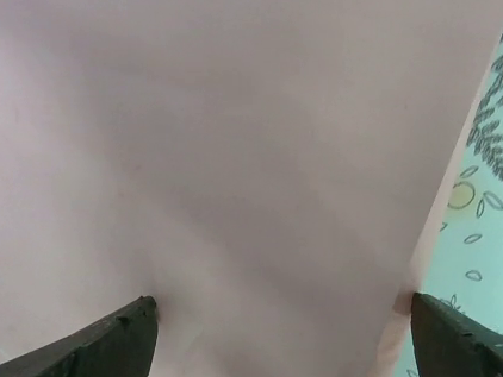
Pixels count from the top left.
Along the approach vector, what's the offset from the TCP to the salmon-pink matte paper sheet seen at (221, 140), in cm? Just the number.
4.2
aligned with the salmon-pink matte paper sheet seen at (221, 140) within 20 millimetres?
no
